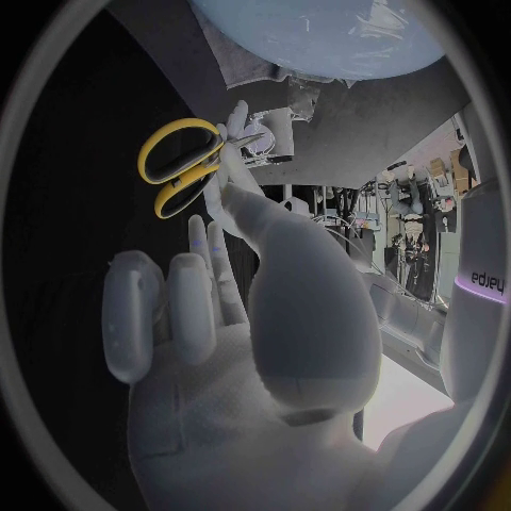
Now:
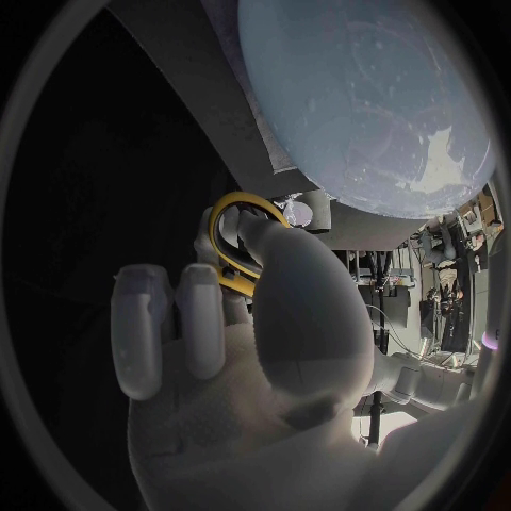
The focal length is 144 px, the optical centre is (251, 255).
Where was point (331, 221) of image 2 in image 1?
[294, 147]
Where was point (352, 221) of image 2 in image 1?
[317, 149]
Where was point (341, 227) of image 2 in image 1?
[305, 156]
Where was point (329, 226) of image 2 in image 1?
[292, 152]
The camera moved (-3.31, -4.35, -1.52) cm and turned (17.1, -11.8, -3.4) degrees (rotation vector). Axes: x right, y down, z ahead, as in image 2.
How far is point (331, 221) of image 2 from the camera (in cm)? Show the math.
Same point in image 1: (294, 147)
Lens distortion: too large to triangulate
Depth by eye: about 39.6 cm
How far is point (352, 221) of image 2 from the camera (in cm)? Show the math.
Same point in image 1: (317, 149)
Lens distortion: too large to triangulate
Depth by eye: about 36.3 cm
